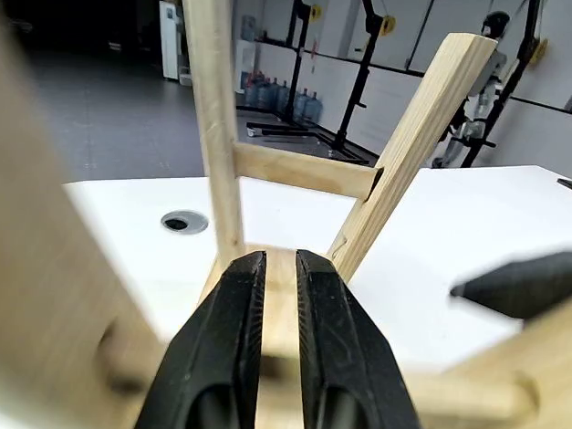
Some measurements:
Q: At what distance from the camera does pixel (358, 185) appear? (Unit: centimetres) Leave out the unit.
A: 18.5
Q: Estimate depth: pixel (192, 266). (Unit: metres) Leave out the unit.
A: 0.284
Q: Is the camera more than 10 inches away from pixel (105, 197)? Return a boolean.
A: true
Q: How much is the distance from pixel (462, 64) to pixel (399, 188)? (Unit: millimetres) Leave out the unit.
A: 69
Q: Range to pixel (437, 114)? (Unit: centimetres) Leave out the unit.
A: 15.5
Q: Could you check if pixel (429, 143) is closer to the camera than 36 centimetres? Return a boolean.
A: true
